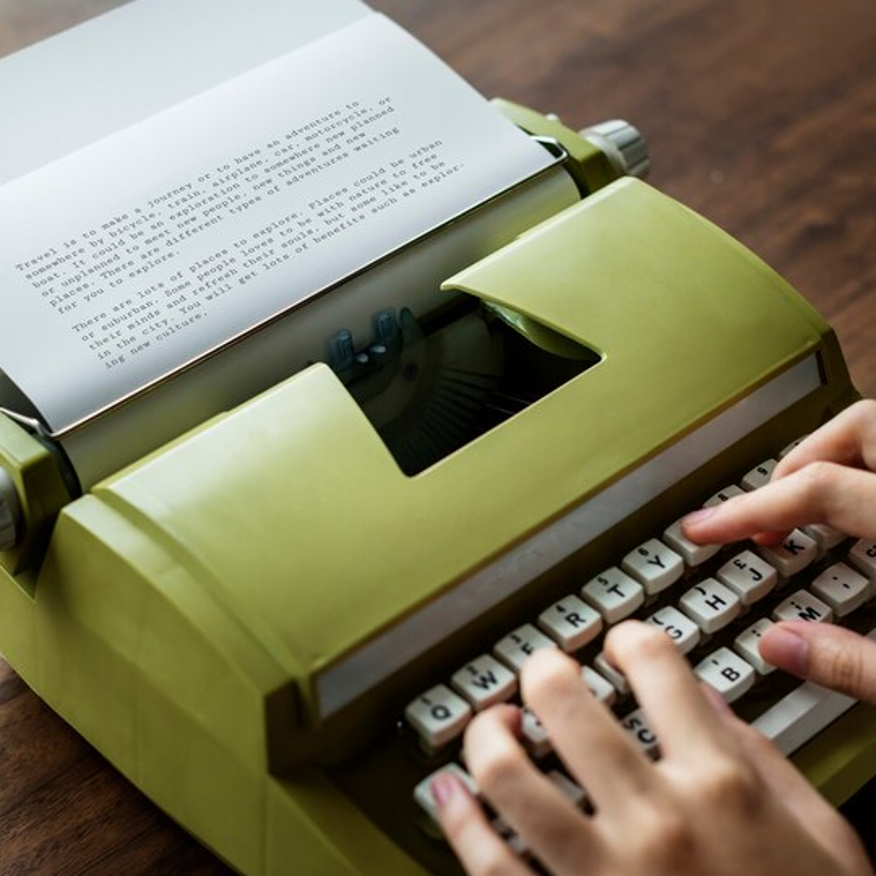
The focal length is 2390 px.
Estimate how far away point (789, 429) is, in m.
0.876
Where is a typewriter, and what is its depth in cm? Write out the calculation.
Pixel: (425, 541)
Edge pixels: (20, 670), (855, 395)
Size in the image = √((855 - 20)² + (670 - 395)²) = 879 px
True size ≈ 30.0 cm
Depth = focal length × true size / size in the image = 2390 × 30.0 / 879 = 81.6 cm
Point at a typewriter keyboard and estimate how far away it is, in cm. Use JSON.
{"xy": [699, 630], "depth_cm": 80.6}
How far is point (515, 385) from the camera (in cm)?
92.9
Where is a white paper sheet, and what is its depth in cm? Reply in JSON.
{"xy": [211, 214], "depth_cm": 86.8}
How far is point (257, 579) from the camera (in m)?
0.772
